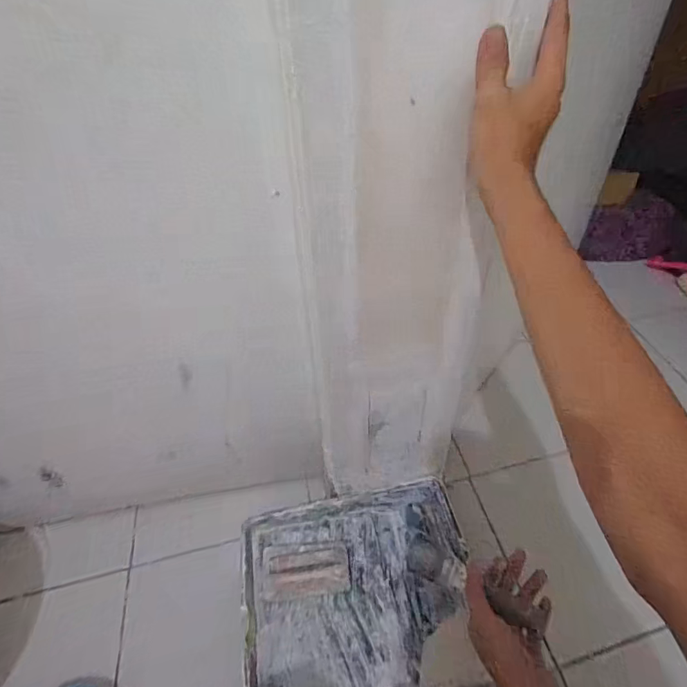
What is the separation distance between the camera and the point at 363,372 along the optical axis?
0.570 m

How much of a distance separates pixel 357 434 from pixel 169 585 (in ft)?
1.256

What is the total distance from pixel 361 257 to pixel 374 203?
0.192 feet

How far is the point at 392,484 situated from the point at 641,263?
106.2 cm

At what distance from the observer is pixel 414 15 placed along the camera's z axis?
0.294m

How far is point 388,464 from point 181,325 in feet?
1.306

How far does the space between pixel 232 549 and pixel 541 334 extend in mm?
642

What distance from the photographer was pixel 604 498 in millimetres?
276

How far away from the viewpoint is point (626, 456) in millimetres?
268

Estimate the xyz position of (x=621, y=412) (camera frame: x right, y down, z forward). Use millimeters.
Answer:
(178, 43, 275)

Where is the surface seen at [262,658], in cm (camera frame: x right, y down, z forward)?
(-10.6, 42.6, 65.4)

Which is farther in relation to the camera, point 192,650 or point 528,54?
point 192,650

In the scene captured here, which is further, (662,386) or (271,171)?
(271,171)

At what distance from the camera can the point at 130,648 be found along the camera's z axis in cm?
71.5

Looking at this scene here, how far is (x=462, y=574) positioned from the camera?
1.673 feet

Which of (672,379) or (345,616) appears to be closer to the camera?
(345,616)

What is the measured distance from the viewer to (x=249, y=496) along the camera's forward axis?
81.0 centimetres

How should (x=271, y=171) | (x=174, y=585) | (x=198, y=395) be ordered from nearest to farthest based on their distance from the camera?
1. (x=271, y=171)
2. (x=198, y=395)
3. (x=174, y=585)

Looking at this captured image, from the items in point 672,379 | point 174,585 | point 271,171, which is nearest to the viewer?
point 271,171

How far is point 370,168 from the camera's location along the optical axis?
1.214ft

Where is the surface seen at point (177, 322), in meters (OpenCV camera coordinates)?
(-0.205, -0.029, 0.569)

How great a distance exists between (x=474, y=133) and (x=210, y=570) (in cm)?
73.5

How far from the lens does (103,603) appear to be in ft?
2.673
